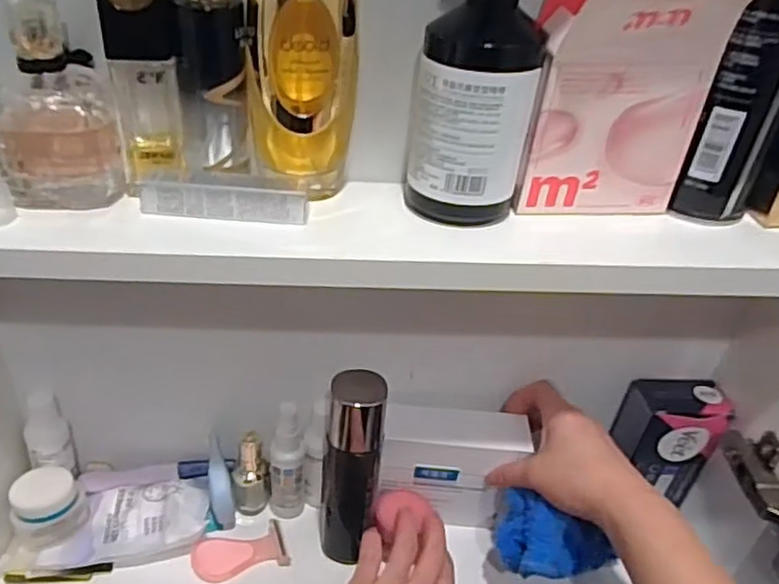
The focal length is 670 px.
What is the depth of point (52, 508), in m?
0.517
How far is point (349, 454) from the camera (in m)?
0.476
